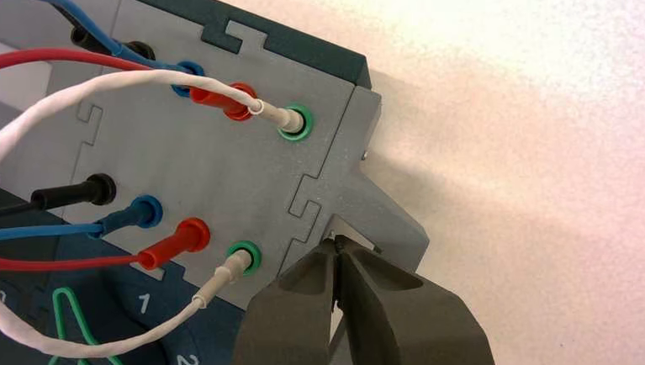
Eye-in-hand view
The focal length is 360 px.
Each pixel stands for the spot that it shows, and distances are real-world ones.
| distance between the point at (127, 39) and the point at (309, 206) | 3.8 inches |
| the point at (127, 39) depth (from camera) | 5.5 inches |
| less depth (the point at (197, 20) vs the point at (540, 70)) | the point at (197, 20) |
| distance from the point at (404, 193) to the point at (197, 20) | 5.6 inches |
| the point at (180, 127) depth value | 5.5 inches |
